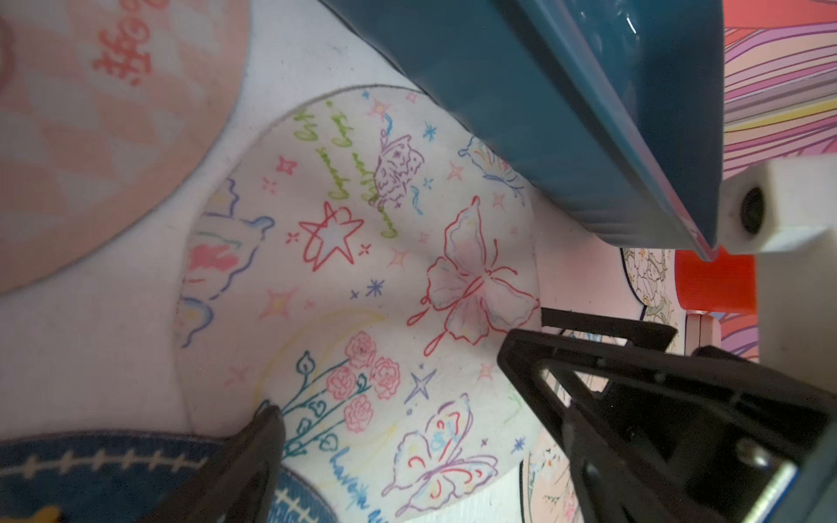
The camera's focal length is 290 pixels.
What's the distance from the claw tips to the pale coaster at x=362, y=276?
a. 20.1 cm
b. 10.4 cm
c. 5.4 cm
c. 5.4 cm
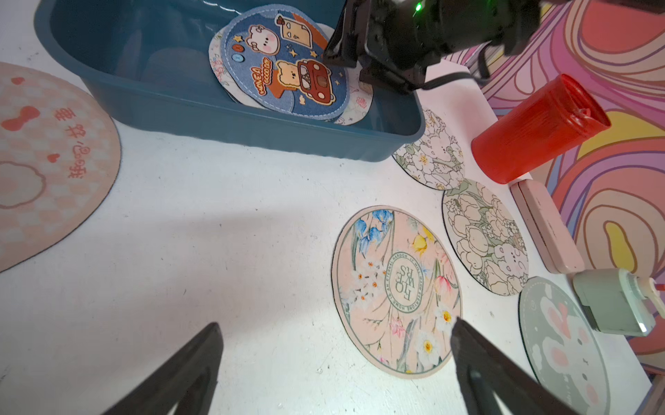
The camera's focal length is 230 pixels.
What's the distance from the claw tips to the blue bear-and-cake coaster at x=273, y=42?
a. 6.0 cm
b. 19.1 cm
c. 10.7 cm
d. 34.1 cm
d. 34.1 cm
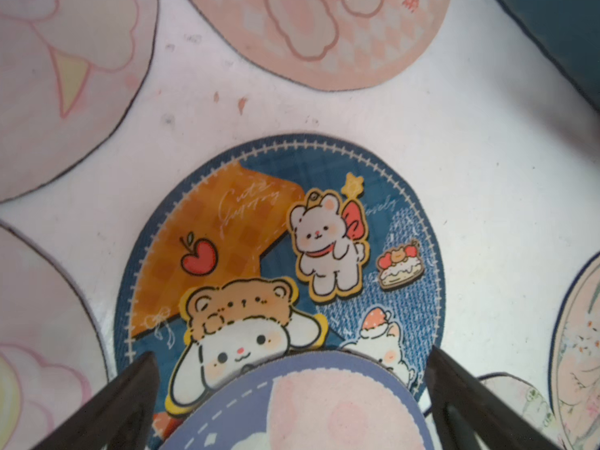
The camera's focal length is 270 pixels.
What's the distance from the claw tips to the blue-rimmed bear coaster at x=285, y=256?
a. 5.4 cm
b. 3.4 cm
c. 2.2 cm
a. 5.4 cm
